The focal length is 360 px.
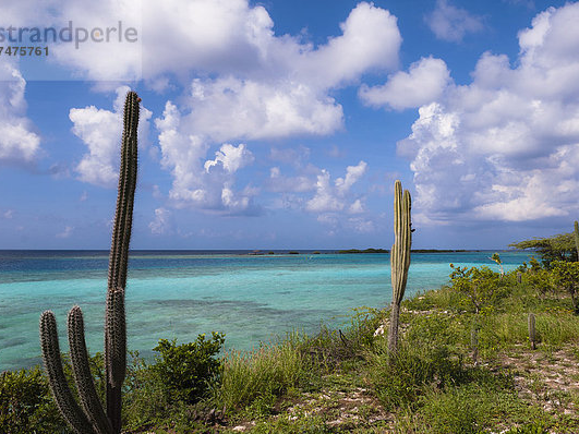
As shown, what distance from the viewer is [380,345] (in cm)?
666

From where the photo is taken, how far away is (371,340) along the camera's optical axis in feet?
23.9

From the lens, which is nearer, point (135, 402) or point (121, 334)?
point (121, 334)

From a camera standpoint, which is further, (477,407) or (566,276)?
(566,276)

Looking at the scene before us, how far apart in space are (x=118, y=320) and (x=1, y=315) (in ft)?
63.5

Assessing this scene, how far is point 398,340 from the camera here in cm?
652

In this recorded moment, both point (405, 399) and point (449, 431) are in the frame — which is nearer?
point (449, 431)

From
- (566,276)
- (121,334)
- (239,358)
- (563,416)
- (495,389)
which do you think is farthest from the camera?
(566,276)

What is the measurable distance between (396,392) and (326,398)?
108 cm

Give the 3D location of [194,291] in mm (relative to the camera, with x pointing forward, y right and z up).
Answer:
(27515, -7079, -5629)

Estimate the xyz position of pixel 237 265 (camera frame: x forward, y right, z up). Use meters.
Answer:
(64.55, -9.18, -8.64)

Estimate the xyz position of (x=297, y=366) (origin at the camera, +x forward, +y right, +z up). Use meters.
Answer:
(6.67, 0.15, -2.76)

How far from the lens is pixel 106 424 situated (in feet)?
13.0

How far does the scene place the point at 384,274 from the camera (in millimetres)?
44170

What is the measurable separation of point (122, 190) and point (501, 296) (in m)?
16.2

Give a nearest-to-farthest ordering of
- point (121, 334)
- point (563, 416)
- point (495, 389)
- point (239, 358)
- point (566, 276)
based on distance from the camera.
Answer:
1. point (121, 334)
2. point (563, 416)
3. point (495, 389)
4. point (239, 358)
5. point (566, 276)

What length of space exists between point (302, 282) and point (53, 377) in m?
30.3

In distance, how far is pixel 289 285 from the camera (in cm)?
3161

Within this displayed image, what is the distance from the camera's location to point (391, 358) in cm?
596

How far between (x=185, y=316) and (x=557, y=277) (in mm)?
15664

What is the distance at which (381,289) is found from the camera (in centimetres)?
2772

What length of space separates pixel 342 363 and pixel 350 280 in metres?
28.9

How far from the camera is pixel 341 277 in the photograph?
39.3 metres
